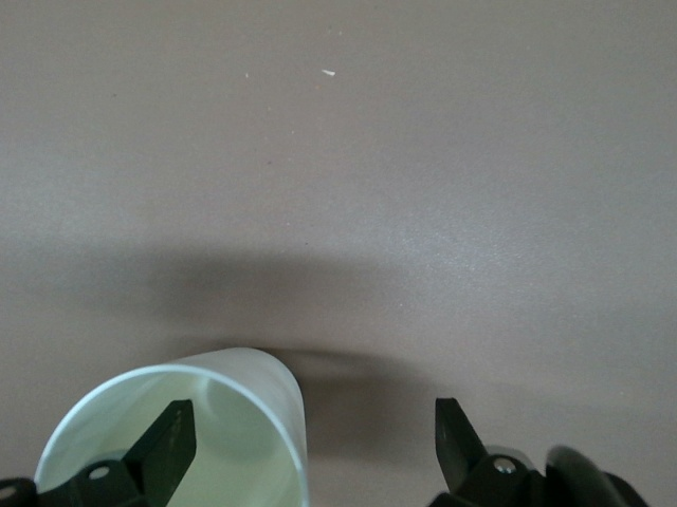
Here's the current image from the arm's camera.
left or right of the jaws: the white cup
Left.
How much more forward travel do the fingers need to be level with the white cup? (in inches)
0.9in.
